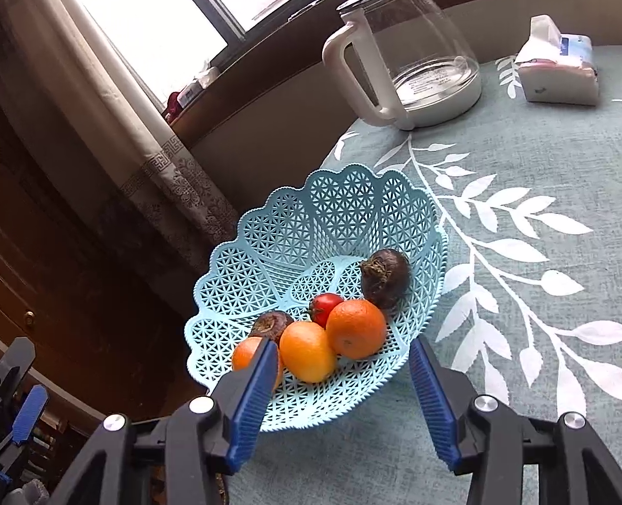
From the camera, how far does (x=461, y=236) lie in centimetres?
22.0

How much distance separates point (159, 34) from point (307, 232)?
98.7 cm

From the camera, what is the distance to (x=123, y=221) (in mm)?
1196

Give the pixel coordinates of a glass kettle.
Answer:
(408, 61)

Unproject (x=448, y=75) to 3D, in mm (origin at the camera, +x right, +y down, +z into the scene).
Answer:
(168, -228, 324)

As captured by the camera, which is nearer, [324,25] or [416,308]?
[416,308]

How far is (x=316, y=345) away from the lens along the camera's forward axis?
198 mm

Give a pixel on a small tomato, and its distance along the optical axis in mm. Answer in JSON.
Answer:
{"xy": [324, 307], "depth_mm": 218}

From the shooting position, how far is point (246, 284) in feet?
0.967

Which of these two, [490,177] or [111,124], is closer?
[490,177]

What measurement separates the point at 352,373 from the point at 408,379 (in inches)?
1.55

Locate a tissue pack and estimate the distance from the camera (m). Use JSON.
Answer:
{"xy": [558, 68], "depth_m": 0.206}

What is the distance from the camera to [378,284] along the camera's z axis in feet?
0.677

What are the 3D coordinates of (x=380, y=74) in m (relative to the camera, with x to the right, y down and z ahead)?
(0.078, -0.212, 0.323)

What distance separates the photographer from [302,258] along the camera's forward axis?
29.8cm

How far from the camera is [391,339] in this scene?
0.642ft

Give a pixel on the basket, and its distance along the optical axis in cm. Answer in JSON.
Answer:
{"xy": [296, 223], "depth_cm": 30.1}

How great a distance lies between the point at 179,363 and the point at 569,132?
1.947 metres

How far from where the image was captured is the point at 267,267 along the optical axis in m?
0.301

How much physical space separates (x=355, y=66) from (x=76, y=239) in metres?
1.503

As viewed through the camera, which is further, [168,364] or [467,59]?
[168,364]
